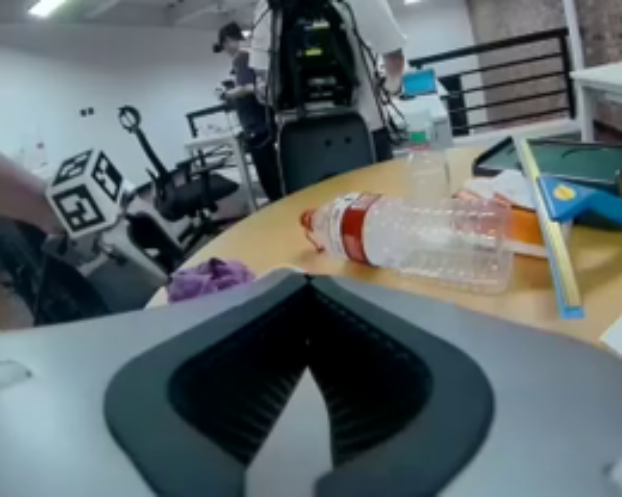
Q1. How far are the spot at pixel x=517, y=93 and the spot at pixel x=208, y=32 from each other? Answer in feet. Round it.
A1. 15 feet

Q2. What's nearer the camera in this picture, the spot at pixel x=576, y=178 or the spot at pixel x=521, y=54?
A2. The spot at pixel x=576, y=178

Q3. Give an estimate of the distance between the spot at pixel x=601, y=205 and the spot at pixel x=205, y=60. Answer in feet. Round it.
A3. 18 feet

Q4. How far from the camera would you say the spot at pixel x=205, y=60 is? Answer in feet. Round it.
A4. 14 feet

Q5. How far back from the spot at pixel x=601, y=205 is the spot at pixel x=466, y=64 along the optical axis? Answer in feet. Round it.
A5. 9 feet

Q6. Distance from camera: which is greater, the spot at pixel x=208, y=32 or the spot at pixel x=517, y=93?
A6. The spot at pixel x=208, y=32

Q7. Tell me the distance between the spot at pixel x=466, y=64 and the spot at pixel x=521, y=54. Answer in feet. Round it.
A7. 2 feet

